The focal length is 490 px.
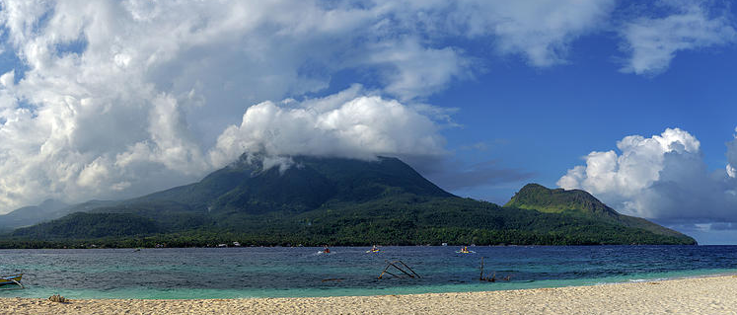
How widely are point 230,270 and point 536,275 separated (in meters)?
31.9

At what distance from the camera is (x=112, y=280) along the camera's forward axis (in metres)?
42.4

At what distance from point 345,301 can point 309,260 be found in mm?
54188

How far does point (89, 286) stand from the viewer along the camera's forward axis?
122 feet

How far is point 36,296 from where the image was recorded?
3060 cm

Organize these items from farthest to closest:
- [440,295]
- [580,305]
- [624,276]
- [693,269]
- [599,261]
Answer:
[599,261], [693,269], [624,276], [440,295], [580,305]

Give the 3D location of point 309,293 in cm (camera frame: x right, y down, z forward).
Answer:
(-374, 866, 3136)

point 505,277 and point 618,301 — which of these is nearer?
point 618,301

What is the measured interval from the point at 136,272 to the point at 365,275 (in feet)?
83.8

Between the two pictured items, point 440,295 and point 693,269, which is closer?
point 440,295

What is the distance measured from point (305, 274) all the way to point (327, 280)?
8.30 metres

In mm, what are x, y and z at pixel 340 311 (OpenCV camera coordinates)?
(-1121, 6317, 20227)

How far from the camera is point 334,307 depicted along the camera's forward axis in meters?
21.5

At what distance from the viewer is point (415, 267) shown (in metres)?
58.4

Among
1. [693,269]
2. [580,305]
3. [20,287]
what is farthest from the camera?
[693,269]

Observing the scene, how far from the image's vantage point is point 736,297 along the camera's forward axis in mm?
22755

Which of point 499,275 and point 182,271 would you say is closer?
point 499,275

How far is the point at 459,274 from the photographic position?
46.2m

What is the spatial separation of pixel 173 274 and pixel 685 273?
5033 centimetres

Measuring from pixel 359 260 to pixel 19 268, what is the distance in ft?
146

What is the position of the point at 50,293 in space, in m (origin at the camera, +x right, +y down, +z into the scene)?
(-20.67, 8.88, 32.54)

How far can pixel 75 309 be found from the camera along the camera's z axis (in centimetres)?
2086

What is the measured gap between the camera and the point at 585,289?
2781 centimetres
